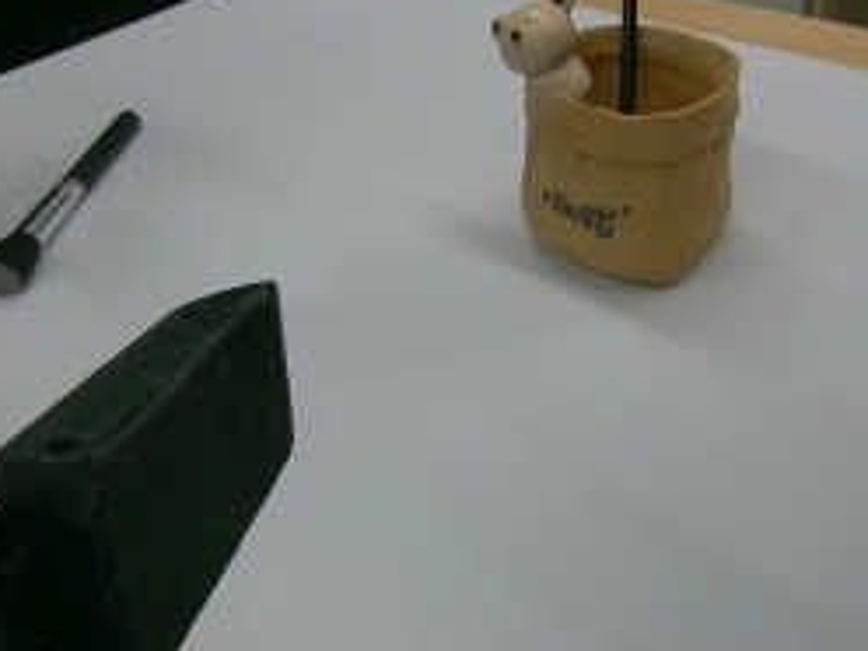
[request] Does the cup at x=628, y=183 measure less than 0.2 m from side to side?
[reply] yes
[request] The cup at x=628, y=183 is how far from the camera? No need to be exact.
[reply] 27 cm
